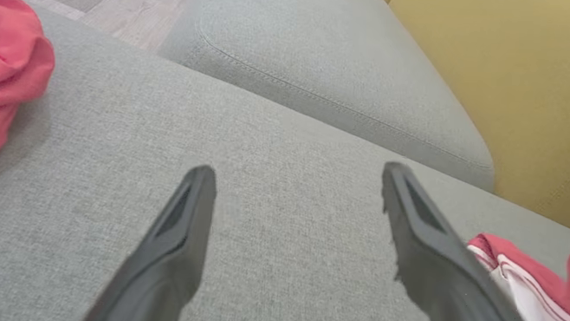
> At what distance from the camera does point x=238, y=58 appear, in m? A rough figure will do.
Roughly 0.55 m from the viewpoint.
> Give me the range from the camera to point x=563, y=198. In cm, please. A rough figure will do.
Maybe 65 cm.
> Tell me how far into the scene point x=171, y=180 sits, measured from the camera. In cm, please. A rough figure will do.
25 cm.
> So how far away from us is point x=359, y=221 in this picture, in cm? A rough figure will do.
The camera is 30 cm from point x=359, y=221.
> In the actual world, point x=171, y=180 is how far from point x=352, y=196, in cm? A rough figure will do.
About 14 cm apart.
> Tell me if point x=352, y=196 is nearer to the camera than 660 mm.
yes
